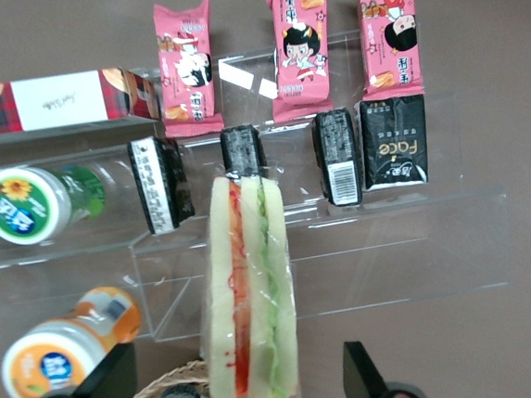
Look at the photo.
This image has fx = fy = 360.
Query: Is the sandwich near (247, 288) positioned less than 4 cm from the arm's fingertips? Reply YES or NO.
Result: NO
